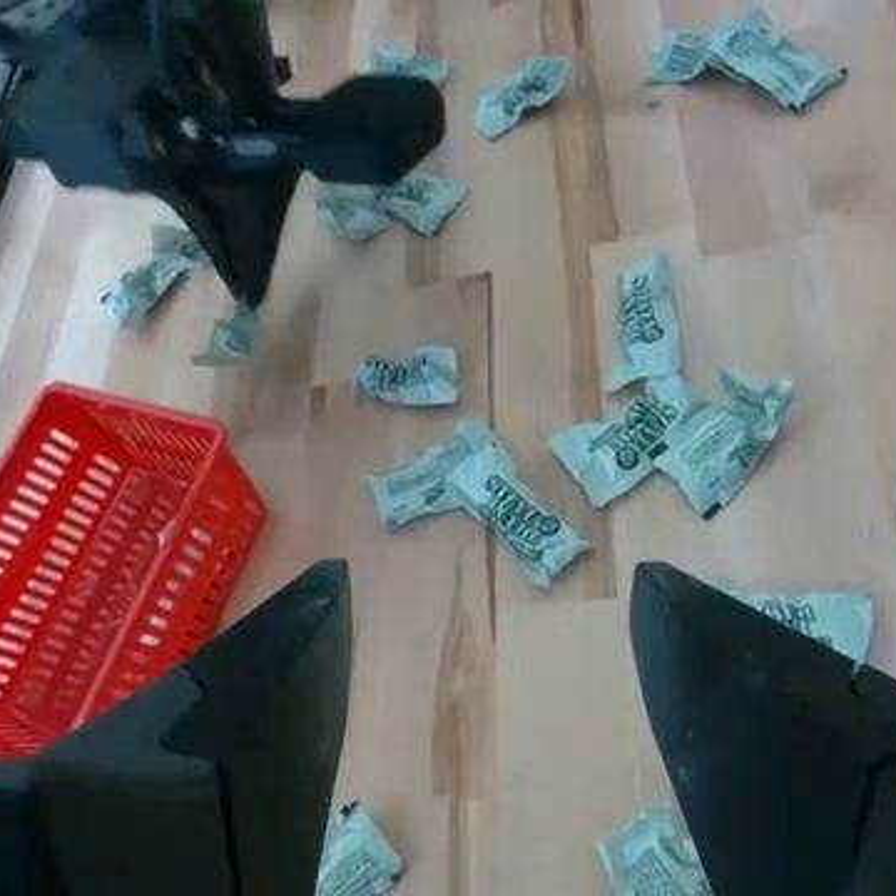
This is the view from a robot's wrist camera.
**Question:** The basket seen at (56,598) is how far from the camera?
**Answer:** 36.6cm

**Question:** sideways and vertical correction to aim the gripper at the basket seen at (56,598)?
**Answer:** left by 17.7cm / down by 13.1cm

